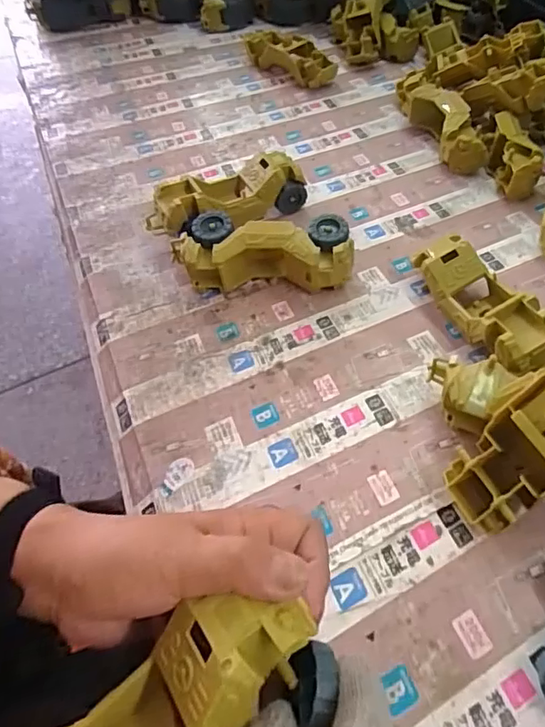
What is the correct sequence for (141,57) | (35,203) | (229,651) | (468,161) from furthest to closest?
(35,203) > (141,57) > (468,161) > (229,651)

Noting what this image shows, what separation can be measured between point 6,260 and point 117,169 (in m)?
1.120

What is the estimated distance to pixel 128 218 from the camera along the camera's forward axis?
0.616m

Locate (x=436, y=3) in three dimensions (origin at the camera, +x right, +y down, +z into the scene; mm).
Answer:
(283, -628, 799)

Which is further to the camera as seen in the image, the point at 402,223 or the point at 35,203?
the point at 35,203

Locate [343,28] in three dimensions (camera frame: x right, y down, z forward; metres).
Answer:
(0.121, -0.575, 0.812)

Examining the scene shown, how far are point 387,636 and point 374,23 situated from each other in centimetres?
81.6

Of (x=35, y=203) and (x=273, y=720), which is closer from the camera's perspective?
(x=273, y=720)

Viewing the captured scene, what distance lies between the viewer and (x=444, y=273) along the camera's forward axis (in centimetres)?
45.8

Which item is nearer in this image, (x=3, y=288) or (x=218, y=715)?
(x=218, y=715)

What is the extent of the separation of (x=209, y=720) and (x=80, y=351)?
1253 mm

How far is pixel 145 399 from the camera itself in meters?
0.475

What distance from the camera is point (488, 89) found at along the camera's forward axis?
1.915ft

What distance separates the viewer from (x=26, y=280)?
1577 mm

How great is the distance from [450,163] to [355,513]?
0.425 metres

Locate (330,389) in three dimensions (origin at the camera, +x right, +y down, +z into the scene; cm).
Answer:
(5.2, 1.6, 45.5)

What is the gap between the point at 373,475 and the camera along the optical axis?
1.347 feet

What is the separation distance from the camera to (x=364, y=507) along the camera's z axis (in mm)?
399

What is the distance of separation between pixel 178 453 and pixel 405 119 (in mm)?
533

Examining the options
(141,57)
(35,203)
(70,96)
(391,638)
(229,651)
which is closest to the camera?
(229,651)

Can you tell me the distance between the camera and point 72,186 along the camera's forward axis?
662 millimetres

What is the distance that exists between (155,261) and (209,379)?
0.168m

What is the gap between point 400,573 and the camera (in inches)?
14.76
